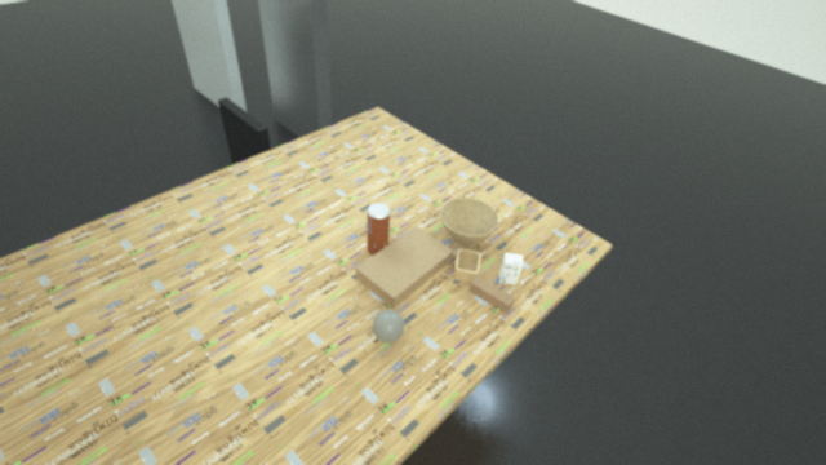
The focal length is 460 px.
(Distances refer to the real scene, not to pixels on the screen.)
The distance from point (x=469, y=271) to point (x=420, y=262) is 11.7 cm.
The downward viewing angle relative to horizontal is 43 degrees.
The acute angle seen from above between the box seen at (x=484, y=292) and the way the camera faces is 57 degrees.
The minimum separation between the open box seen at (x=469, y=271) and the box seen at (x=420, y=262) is 1.0 cm.
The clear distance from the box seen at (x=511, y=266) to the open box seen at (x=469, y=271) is 5.2 cm.
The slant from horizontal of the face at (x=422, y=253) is 0 degrees.
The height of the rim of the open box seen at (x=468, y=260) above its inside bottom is 3.1 cm.
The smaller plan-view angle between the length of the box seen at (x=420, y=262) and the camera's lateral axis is 48 degrees.
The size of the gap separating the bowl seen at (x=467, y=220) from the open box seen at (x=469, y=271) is 2.2 cm.
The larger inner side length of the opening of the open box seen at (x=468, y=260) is 6.3 cm.
